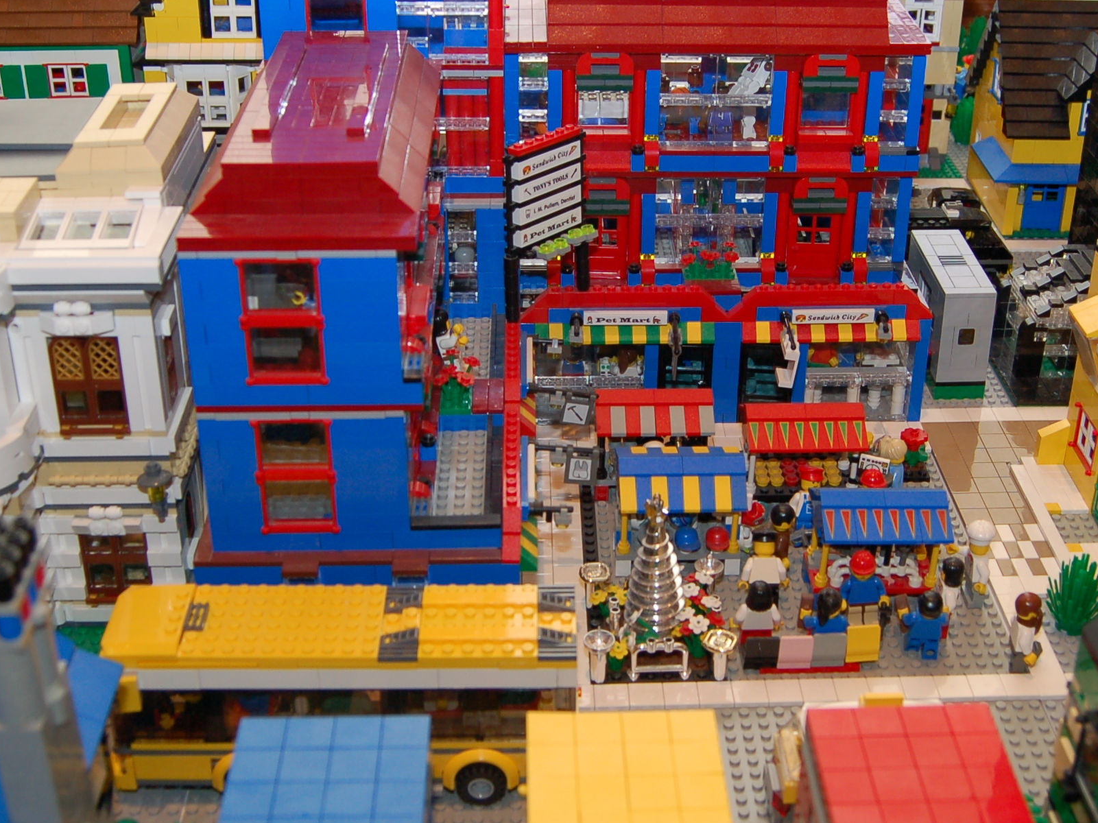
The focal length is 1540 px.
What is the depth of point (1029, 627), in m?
0.723
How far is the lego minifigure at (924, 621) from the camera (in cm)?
74.0
